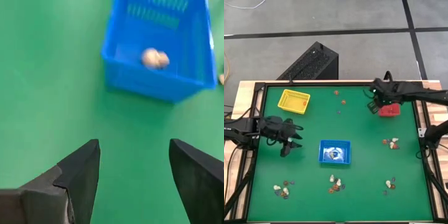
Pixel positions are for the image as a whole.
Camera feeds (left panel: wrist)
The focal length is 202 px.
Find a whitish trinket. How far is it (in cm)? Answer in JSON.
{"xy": [154, 58], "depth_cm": 23.7}
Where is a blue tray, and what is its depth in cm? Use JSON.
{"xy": [160, 43], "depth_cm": 28.2}
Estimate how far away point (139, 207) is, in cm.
17.5
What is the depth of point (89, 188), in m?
0.084
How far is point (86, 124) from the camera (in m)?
0.201
